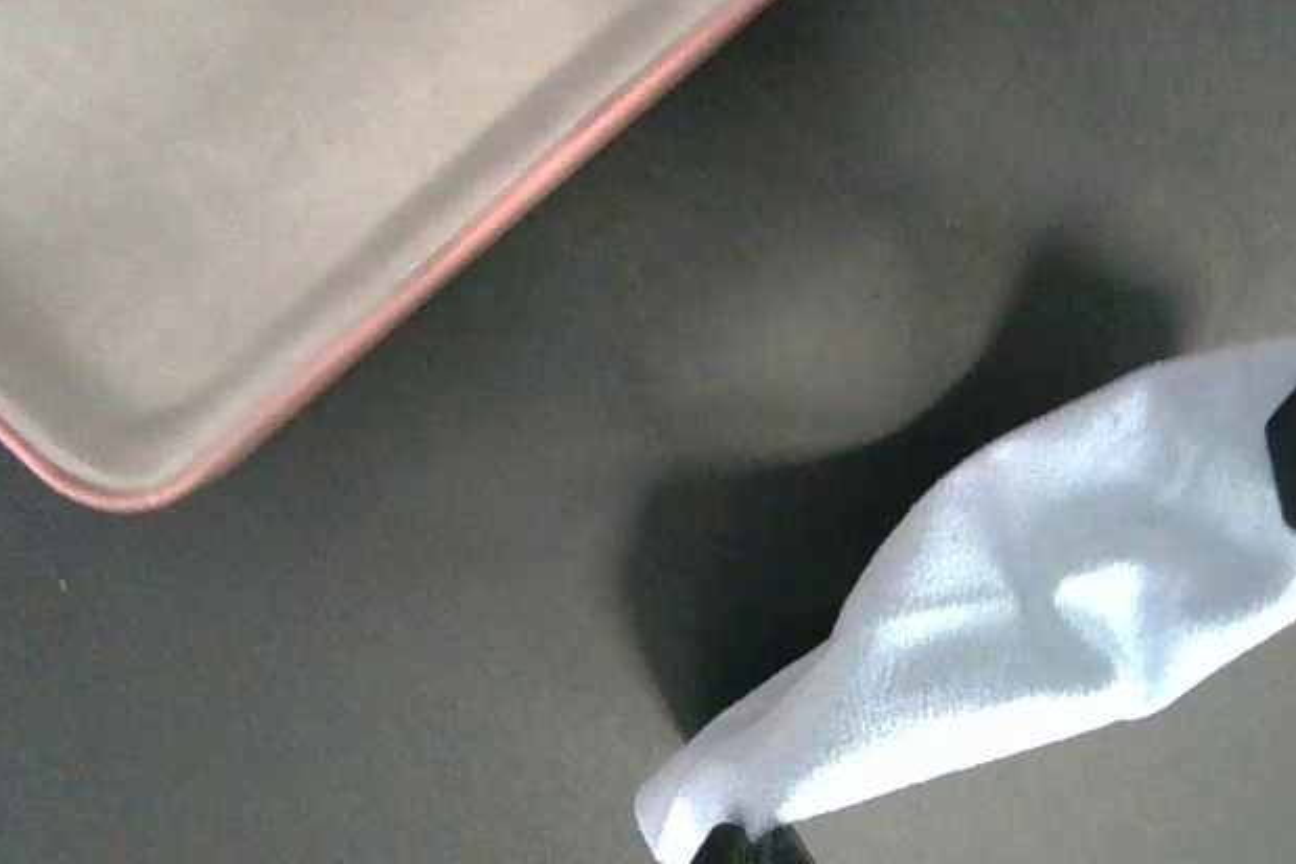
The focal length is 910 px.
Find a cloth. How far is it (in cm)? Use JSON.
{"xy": [1093, 565], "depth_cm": 12.5}
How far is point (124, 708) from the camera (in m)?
0.146
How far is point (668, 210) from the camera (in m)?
0.134
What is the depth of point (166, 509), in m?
0.140
